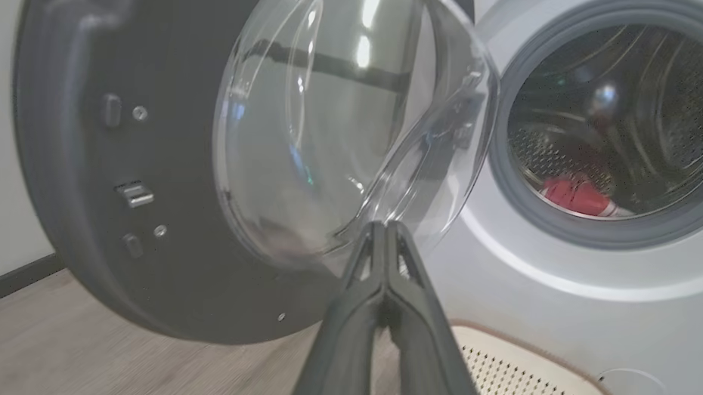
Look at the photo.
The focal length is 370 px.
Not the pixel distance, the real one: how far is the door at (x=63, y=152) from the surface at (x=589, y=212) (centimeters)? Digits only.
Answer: 67.7
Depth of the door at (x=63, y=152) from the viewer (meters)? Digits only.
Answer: 0.197
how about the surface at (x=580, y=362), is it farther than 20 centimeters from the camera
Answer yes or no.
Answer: Yes.
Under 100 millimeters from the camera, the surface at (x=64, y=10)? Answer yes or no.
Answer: No.
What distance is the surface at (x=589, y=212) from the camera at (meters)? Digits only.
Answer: 0.593
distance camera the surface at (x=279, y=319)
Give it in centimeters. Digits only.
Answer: 38.6
